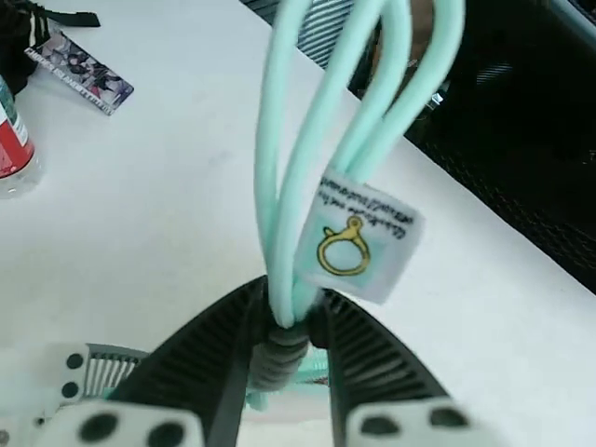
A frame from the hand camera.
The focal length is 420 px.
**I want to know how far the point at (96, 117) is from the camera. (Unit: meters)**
0.442

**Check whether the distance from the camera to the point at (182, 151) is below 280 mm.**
no

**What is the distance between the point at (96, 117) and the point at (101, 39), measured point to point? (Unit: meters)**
0.119

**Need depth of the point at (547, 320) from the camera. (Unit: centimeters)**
43.1

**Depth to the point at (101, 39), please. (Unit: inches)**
19.4

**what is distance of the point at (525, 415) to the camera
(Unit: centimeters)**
37.8

